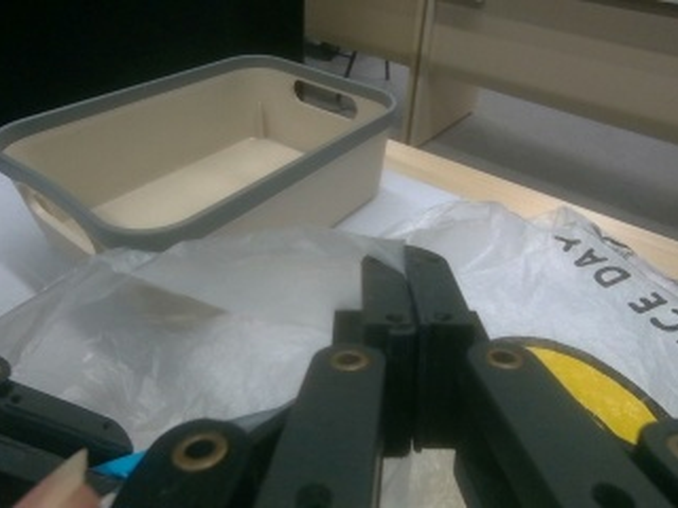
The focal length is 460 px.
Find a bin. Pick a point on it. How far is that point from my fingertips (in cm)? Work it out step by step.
Where the fingertips would meet: pixel (396, 281), depth ≈ 11.2 cm
Bin: pixel (174, 159), depth ≈ 45.2 cm
Ahead = object depth - fingertip depth = 45.2 - 11.2 = 34.0 cm
Right of the fingertips ≈ -19.1 cm
Down from the fingertips ≈ -10.0 cm
Straight-line distance = √(ahead² + right² + down²) = √(34.0² + (-19.1)² + (-10.0)²) = 40.3 cm
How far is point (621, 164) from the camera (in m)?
2.000
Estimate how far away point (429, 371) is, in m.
0.079
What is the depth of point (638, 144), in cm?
214.9
